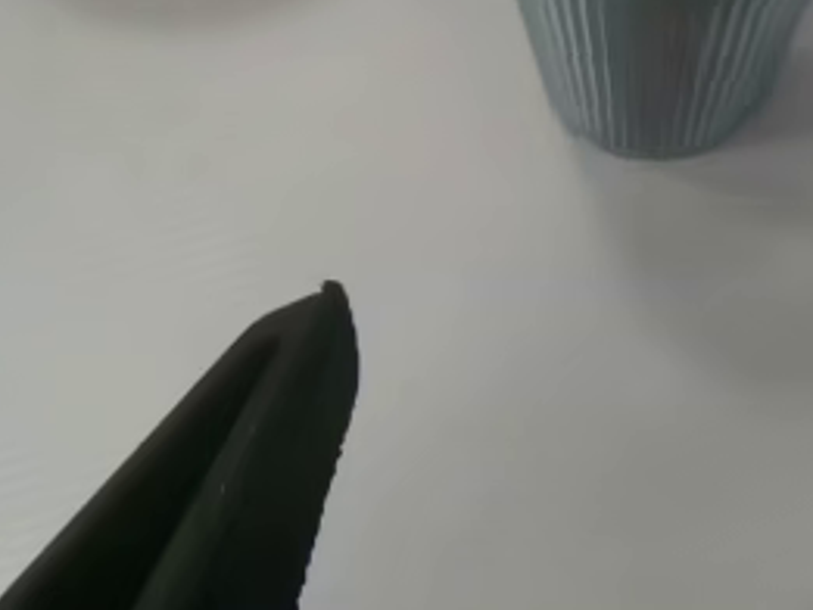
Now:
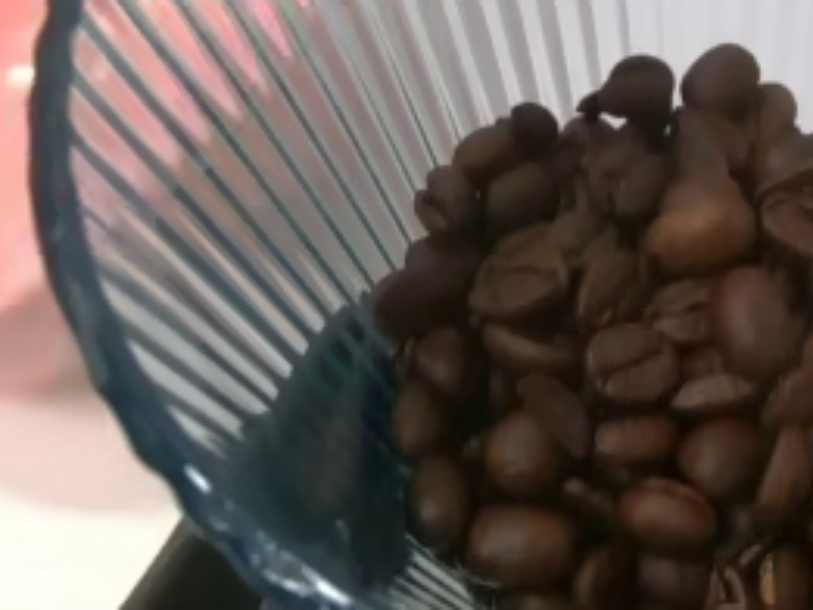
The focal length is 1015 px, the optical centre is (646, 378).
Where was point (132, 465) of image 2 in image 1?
[362, 6]
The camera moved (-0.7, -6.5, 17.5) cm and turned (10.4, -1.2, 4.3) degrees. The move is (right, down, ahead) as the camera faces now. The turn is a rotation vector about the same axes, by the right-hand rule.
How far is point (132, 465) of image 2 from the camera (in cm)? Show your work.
In image 1: (362, 6)
Lens distortion: small
With the camera's turn undone = (362, 6) rotated by (-10.4, 1.2, -4.3) degrees = (378, 225)
Shift in x = 378 - 132 = 246 px
Pixels from centre = 378 - 646 = -268 px
Depth = (focal length * move right - pixels from centre * move ahead) / shift = (1015 * (-0.7) - (-268) * 17.5) / 246 = (-710.5 - (-4690)) / 246 = 3979.5 / 246 = 16.2 cm
